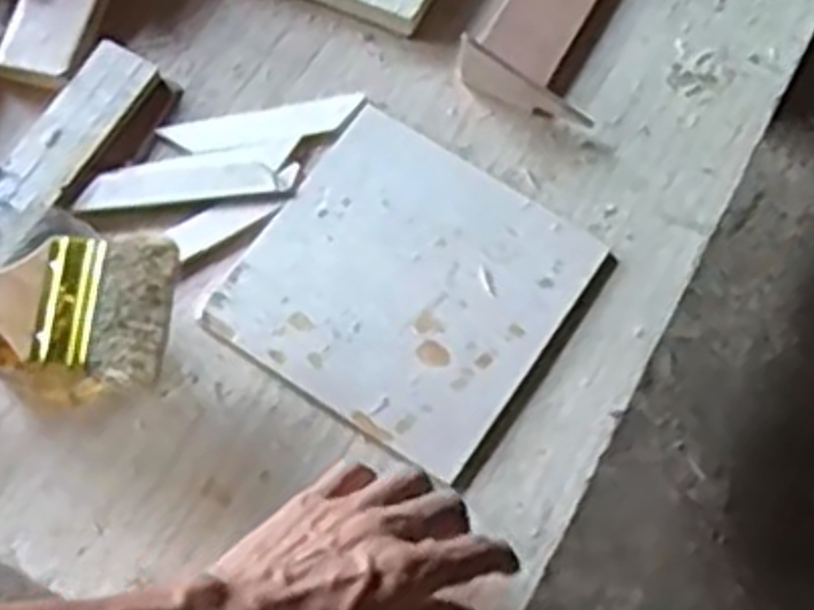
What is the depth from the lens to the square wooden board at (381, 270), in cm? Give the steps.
Opposite edges: (280, 210), (529, 376)
True span across the line of sight ≈ 17.3 cm
Span in the image = sqrt((529 - 280)^2 + (376 - 210)^2) = 299 px
Focal length ≈ 1210 px
Distance from the camera = focal length * true span / span in the image = 1210 * 17.3 / 299 = 70.0 cm
